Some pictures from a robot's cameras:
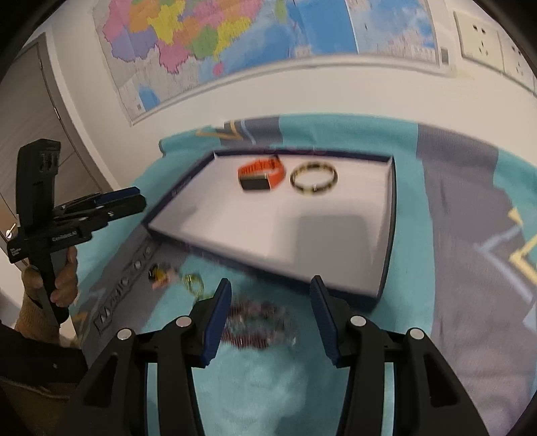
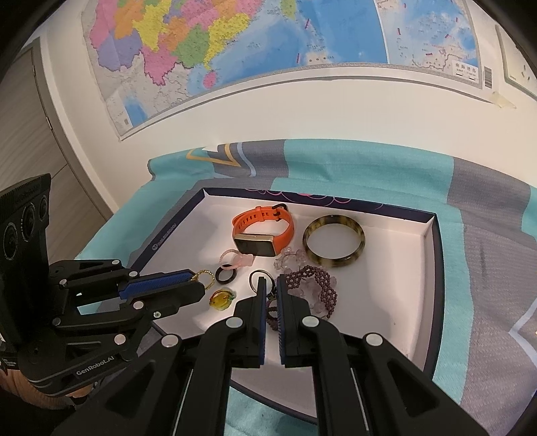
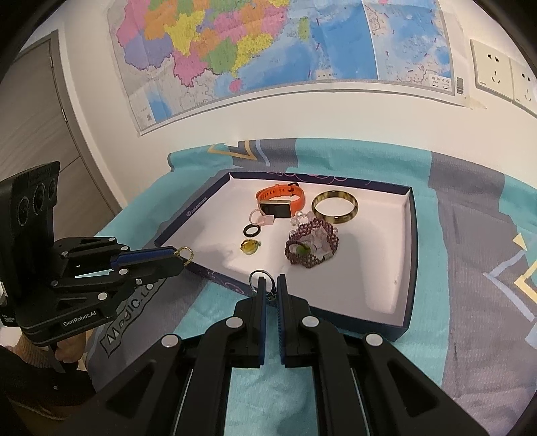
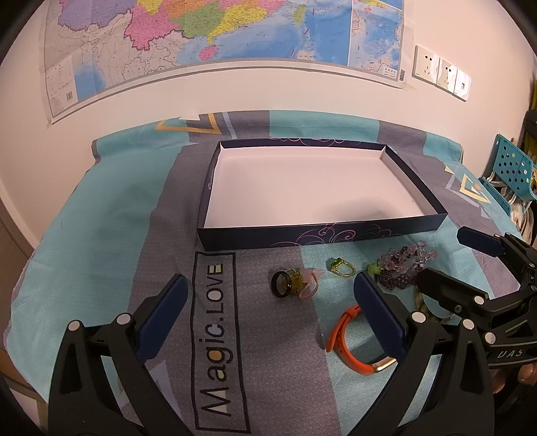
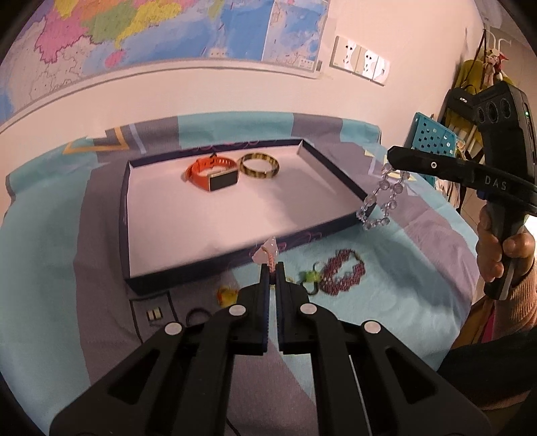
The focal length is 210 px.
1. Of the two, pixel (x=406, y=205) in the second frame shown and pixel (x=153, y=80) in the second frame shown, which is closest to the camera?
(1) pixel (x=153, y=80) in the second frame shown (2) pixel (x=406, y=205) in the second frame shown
(2) pixel (x=406, y=205) in the second frame shown
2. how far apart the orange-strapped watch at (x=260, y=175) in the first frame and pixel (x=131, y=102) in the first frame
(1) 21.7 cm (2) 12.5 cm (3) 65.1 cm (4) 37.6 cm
(3) 65.1 cm
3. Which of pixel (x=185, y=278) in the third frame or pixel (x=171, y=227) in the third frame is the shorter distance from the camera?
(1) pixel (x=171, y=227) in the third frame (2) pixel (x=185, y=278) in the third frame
(2) pixel (x=185, y=278) in the third frame
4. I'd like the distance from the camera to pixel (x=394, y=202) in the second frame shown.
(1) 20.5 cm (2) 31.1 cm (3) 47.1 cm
(1) 20.5 cm
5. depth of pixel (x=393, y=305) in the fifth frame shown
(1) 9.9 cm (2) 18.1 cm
(2) 18.1 cm
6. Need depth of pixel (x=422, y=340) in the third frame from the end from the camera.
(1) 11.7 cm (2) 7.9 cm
(1) 11.7 cm
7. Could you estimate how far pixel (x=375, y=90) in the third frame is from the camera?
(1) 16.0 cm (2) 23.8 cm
(2) 23.8 cm
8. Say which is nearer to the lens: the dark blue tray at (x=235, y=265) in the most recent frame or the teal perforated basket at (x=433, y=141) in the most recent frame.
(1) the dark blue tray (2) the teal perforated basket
(1) the dark blue tray
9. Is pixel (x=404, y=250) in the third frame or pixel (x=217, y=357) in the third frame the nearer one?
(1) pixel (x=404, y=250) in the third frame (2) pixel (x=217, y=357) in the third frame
(2) pixel (x=217, y=357) in the third frame
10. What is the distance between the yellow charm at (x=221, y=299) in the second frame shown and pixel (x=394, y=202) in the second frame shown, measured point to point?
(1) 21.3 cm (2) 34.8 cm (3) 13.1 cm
(1) 21.3 cm
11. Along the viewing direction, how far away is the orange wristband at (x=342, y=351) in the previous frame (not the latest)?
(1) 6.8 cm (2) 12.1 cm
(2) 12.1 cm
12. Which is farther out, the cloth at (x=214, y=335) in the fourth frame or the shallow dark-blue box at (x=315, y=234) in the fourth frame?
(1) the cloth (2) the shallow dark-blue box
(2) the shallow dark-blue box
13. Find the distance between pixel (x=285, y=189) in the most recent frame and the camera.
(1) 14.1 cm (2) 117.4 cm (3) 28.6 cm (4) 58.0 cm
(3) 28.6 cm
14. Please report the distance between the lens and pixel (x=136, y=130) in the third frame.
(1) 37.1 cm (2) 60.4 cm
(2) 60.4 cm
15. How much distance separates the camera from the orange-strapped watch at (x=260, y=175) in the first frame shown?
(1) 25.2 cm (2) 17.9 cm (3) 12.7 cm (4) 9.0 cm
(1) 25.2 cm
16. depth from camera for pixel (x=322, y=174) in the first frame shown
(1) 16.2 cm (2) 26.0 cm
(2) 26.0 cm
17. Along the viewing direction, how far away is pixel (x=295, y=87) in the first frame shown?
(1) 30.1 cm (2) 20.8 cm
(1) 30.1 cm
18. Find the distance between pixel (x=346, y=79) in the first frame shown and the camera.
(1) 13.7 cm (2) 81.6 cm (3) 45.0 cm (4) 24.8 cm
(4) 24.8 cm
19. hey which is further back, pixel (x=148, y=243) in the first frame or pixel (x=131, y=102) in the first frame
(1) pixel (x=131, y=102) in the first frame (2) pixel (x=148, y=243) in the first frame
(1) pixel (x=131, y=102) in the first frame
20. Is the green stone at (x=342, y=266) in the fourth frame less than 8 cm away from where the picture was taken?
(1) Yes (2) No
(2) No
